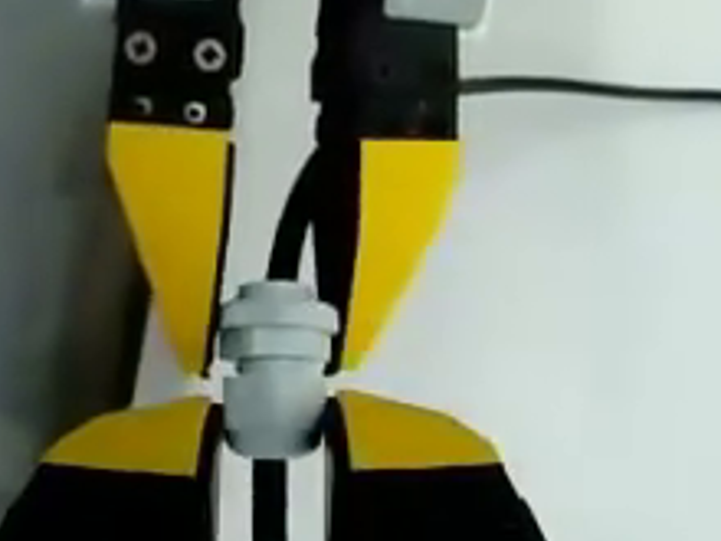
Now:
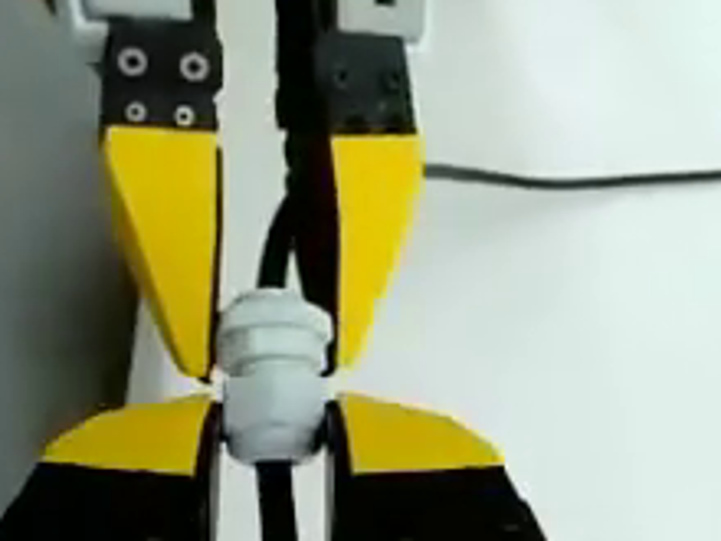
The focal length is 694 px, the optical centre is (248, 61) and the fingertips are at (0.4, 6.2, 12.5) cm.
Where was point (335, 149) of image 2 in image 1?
[364, 149]
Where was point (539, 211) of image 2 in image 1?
[598, 122]
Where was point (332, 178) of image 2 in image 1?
[358, 178]
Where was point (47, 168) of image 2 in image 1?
[83, 32]
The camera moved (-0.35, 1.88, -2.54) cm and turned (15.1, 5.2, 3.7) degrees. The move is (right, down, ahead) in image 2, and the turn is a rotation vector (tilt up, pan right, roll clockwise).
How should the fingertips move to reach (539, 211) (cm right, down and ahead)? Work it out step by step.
Match in image 1: (598, 122)
Lens distortion: too large to triangulate
Depth ≈ 32.0 cm
Right of the camera ≈ 14.5 cm
Down from the camera ≈ 7.5 cm
From the fingertips = (right, down, depth) - fingertips = (14.5, 7.5, 32.0) - (0.4, 6.2, 12.5) = (14.1, 1.3, 19.5) cm
Would closing now pinch that exact spot? no
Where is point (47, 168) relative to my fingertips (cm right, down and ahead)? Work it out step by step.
Match in image 1: (83, 32)
Lens distortion: too large to triangulate
Depth ≈ 31.5 cm
Right of the camera ≈ -9.5 cm
Down from the camera ≈ 5.0 cm
From the fingertips = (right, down, depth) - fingertips = (-9.5, 5.0, 31.5) - (0.4, 6.2, 12.5) = (-9.9, -1.2, 19.0) cm
Would closing now pinch that exact spot? no
